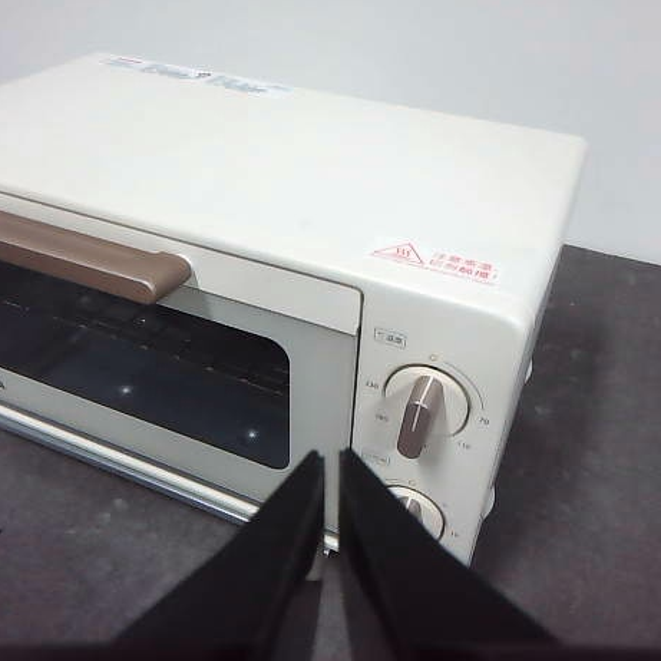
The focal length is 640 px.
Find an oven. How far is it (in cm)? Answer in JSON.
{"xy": [232, 247], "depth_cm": 27.0}
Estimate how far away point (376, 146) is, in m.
0.36
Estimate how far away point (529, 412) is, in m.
0.49
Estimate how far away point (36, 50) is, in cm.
79.9
